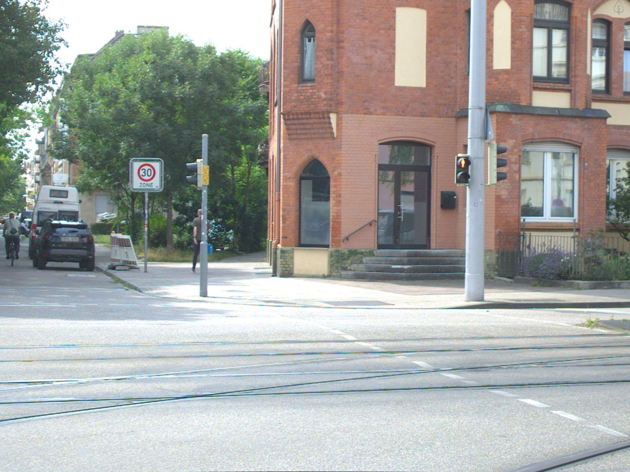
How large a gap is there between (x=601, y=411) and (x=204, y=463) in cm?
390

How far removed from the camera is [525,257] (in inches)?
1343

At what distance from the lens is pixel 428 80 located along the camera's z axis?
35290 millimetres

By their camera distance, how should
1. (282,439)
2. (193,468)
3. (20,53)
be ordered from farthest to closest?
(20,53) > (282,439) > (193,468)

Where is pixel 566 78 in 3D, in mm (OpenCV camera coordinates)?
(6461, -4046, 34794)

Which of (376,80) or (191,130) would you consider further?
(191,130)

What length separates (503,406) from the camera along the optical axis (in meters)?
11.1

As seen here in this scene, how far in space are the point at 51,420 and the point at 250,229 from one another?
57.9 m

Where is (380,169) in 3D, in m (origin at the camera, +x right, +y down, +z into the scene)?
(1.70, -1.71, 34.76)

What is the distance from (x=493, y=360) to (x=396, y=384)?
2705 mm

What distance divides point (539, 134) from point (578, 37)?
2849mm

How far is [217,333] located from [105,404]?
664 cm

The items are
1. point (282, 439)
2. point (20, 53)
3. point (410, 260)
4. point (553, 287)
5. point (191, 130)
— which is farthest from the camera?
point (191, 130)

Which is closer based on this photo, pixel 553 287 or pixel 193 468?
pixel 193 468

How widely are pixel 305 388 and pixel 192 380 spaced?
1185 millimetres

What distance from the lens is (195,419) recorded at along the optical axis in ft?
33.2

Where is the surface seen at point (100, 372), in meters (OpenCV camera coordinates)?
(-2.09, 1.33, 13.14)

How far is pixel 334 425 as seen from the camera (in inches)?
392

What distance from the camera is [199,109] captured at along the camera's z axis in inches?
2367

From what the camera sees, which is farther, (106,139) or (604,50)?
(106,139)

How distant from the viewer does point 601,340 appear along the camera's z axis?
18.0m

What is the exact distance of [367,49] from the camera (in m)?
34.6

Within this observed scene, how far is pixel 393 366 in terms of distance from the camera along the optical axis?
14067mm
